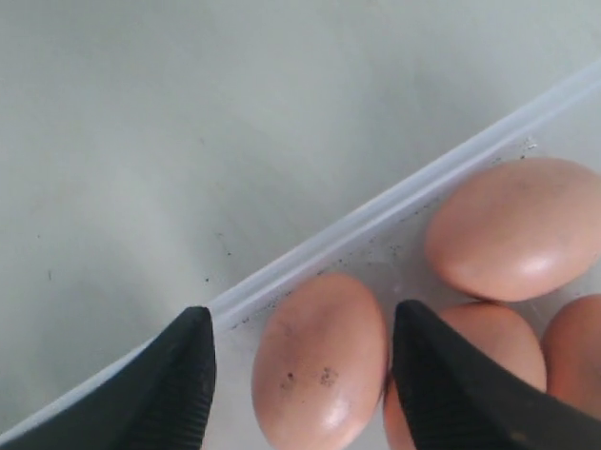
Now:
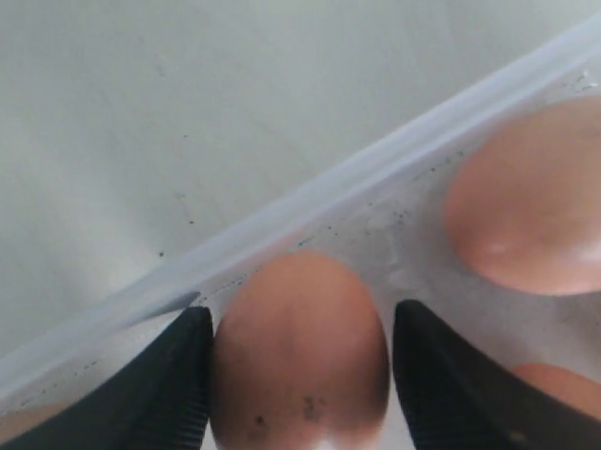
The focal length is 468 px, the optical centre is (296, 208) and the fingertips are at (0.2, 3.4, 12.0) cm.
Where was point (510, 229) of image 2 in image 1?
[472, 255]
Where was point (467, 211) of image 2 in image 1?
[438, 242]
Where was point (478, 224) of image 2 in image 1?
[450, 251]
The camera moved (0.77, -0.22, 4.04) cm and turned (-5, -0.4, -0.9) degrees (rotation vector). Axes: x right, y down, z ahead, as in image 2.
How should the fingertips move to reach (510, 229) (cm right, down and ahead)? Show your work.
In image 1: (472, 255)
Lens distortion: small
Corrected for the turn = (472, 255) rotated by (5, 0.4, 0.9) degrees = (474, 217)
Disparity in x = 474 - 510 = -36 px
Pixels from centre = 474 - 296 = 178 px
Depth = (focal length × move right - pixels from centre × move ahead) / disparity = (468 × 0.77 - 178 × 4.04) / (-36) = (360.36 - 719.12) / (-36) = -358.76 / (-36) = 10.0 cm
Right of the camera = (x - centre x) × depth / focal length = (510 - 296) × 10.0 / 468 = 4.6 cm
Down from the camera = (y - centre y) × depth / focal length = (229 - 208) × 10.0 / 468 = 0.4 cm
From the fingertips = (right, down, depth) - fingertips = (4.6, 0.4, 10.0) - (0.2, 3.4, 12.0) = (4.4, -3.0, -2.0) cm
Between the fingers? no
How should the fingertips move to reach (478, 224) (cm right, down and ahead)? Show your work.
In image 1: (450, 251)
Lens distortion: small
Corrected for the turn = (450, 251) rotated by (5, 0.4, 0.9) degrees = (453, 213)
Disparity in x = 453 - 478 = -25 px
Pixels from centre = 453 - 296 = 157 px
Depth = (focal length × move right - pixels from centre × move ahead) / disparity = (468 × 0.77 - 157 × 4.04) / (-25) = (360.36 - 634.28) / (-25) = -273.92 / (-25) = 11.0 cm
Right of the camera = (x - centre x) × depth / focal length = (478 - 296) × 11.0 / 468 = 4.3 cm
Down from the camera = (y - centre y) × depth / focal length = (224 - 208) × 11.0 / 468 = 0.4 cm
From the fingertips = (right, down, depth) - fingertips = (4.3, 0.4, 11.0) - (0.2, 3.4, 12.0) = (4.1, -3.0, -1.0) cm
Between the fingers? no
